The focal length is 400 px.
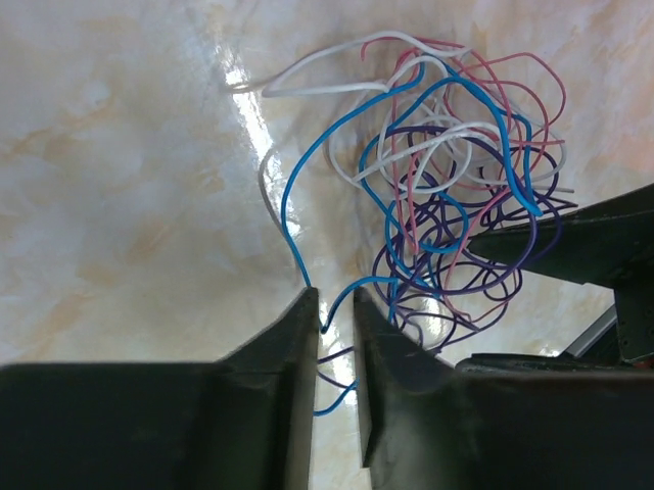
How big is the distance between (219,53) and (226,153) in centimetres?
3.1

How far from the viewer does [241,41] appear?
126 millimetres

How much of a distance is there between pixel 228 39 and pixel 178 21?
0.050ft

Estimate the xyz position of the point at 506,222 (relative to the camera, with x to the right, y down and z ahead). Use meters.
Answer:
(0.103, -0.014, 0.234)

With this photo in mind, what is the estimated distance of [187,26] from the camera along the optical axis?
0.116 metres

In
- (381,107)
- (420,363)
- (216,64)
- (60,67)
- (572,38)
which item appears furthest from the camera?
(572,38)

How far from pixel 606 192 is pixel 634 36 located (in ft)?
0.349

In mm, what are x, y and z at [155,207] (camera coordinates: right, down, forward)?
(-57, -12, 128)

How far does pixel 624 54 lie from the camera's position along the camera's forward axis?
0.249m

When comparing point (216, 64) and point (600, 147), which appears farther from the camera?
point (600, 147)

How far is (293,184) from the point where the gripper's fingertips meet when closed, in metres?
0.045

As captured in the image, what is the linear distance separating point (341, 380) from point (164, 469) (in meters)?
0.185

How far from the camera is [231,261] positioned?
0.149 meters

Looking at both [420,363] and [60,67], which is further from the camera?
[60,67]

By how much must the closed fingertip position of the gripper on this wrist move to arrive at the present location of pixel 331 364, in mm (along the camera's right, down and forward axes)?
(-1, 40, 49)

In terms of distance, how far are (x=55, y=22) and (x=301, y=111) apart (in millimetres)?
74

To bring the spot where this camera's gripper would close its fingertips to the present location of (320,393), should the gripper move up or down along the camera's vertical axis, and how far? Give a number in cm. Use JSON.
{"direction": "down", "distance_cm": 5.5}

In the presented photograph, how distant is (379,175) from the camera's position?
174mm

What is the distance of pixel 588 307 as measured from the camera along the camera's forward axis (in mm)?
355

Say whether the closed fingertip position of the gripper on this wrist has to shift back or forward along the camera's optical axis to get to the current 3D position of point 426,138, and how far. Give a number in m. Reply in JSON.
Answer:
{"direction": "forward", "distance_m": 0.025}

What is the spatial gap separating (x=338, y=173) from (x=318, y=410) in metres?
0.122

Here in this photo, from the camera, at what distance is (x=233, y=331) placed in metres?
0.160

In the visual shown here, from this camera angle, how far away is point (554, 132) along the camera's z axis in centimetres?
23.5

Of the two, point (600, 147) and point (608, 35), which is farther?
point (600, 147)

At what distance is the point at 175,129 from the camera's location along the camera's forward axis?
12.4cm

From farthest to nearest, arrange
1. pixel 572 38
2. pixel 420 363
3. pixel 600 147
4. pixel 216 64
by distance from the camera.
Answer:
1. pixel 600 147
2. pixel 572 38
3. pixel 216 64
4. pixel 420 363

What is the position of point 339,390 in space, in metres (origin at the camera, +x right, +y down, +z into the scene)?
(0.004, 0.076, 0.208)
